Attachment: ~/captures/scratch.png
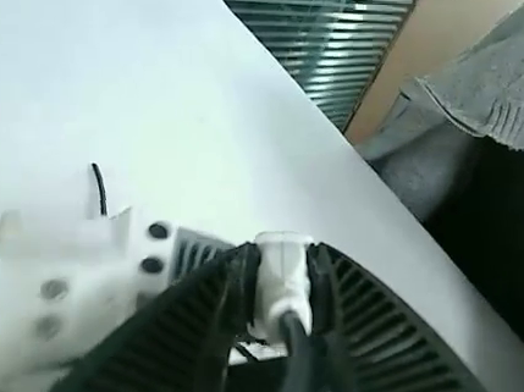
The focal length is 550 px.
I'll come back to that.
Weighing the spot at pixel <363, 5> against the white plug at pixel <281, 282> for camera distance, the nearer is the white plug at pixel <281, 282>.
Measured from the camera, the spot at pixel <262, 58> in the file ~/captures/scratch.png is 27.0 inches away.
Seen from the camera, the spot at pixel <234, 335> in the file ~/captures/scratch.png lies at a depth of 4.4 inches.
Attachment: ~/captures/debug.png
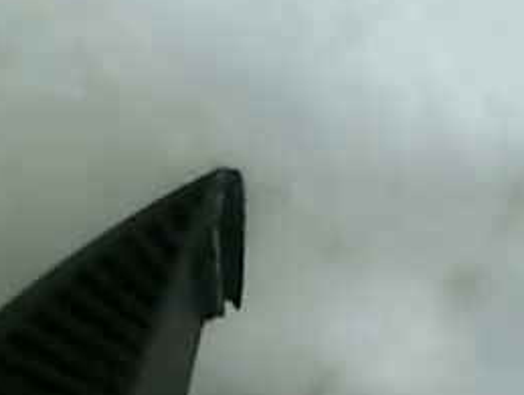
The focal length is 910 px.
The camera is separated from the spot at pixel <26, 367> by 3.8 inches.
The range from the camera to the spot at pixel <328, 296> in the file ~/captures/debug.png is 5.1 inches.
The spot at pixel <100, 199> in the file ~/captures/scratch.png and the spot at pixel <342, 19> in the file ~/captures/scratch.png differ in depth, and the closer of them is the spot at pixel <100, 199> in the file ~/captures/scratch.png.
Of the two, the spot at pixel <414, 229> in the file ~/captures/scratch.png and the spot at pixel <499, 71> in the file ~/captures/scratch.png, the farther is the spot at pixel <414, 229> in the file ~/captures/scratch.png.
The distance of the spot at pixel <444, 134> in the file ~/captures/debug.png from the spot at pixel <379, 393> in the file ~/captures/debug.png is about 1.6 inches.
